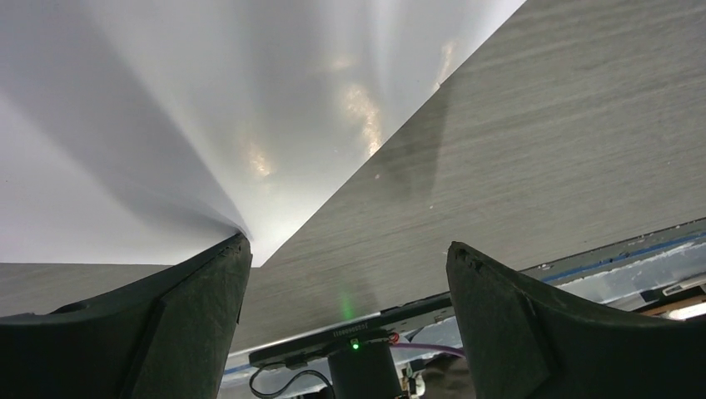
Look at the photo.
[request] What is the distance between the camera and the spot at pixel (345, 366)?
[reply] Roughly 32.9cm
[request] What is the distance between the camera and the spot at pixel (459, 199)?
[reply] Roughly 17.1cm
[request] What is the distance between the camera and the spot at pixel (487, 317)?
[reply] Roughly 9.9cm
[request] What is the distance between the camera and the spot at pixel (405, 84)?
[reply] Roughly 9.9cm
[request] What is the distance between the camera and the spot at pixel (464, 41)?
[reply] Roughly 9.2cm
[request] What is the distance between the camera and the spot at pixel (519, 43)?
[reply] Roughly 9.7cm
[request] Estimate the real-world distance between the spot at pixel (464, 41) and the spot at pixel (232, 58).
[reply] Roughly 5.8cm
